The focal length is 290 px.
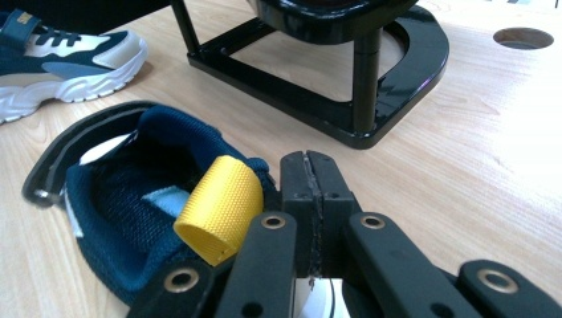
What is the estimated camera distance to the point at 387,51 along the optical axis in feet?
1.029

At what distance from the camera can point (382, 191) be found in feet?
0.639

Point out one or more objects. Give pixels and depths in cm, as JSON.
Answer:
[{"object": "black shoe rack", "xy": [358, 100], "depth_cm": 20.0}]

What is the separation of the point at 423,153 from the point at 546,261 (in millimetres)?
91

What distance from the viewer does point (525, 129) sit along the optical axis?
0.213m

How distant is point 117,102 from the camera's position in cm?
33.0

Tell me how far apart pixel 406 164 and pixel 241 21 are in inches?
13.87

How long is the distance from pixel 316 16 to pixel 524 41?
26.3 cm

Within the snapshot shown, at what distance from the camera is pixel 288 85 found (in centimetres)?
27.8

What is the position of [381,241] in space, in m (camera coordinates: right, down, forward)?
(0.022, 0.018, 0.063)

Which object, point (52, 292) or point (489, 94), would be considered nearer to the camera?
point (52, 292)

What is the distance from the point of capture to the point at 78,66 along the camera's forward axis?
323 mm

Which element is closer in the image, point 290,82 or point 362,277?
point 362,277

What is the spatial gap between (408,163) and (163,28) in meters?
0.448

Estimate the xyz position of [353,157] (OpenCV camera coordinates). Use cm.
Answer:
(5.6, -0.1, 22.0)

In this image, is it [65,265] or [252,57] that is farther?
[252,57]

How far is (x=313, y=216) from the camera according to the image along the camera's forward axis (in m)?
0.077

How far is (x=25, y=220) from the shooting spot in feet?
0.742
